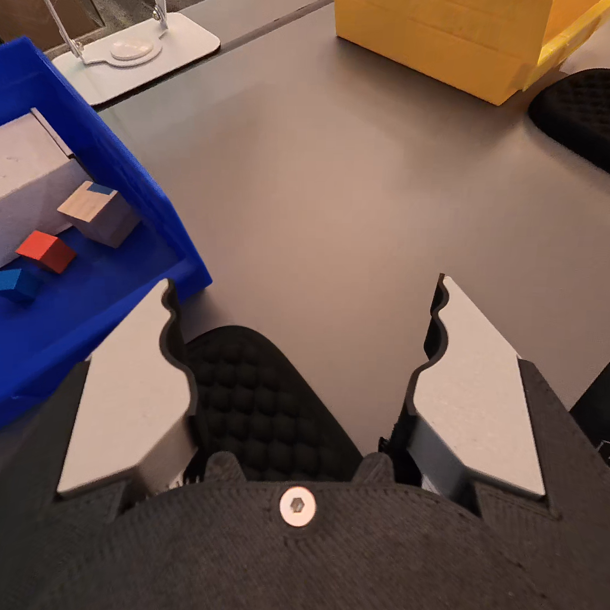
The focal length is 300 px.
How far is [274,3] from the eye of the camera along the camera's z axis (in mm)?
492

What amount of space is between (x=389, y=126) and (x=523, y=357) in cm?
28.1

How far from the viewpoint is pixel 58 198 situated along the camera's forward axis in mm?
280

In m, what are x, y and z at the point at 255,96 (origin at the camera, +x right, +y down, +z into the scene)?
(-0.063, -0.273, 0.385)

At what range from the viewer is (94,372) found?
8.2cm

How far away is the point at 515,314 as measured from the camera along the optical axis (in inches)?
9.38

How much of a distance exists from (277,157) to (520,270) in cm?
26.7

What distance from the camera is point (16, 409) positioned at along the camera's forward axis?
7.87 inches

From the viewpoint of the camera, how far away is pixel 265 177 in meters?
0.321

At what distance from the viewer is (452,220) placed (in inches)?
11.06

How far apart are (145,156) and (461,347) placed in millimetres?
394

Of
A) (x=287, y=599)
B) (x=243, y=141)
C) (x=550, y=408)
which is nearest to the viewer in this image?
(x=287, y=599)

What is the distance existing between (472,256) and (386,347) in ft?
0.384

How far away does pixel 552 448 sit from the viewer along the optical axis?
0.205 feet

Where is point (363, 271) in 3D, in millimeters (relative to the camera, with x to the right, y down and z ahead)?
(52, -31, 264)

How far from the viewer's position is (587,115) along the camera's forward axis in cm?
30.1

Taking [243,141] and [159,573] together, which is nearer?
[159,573]

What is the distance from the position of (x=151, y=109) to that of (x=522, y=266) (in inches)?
18.28

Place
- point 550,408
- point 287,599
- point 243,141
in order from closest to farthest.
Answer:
point 287,599 < point 550,408 < point 243,141

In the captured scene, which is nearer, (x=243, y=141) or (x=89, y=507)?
(x=89, y=507)

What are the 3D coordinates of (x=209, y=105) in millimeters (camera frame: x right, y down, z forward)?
(-123, -260, 383)

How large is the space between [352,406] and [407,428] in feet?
0.489
